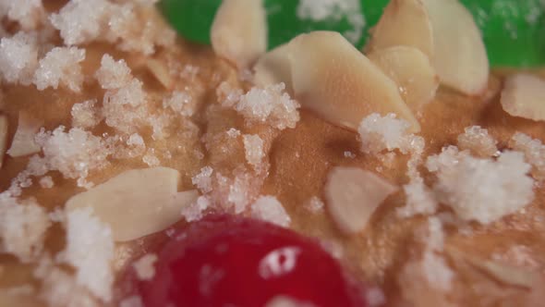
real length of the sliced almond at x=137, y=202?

1.6 centimeters

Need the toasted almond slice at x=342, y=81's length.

2.0 centimeters

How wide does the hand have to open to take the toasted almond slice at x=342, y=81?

1.0 centimeters

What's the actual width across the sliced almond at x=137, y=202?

0.8 centimeters

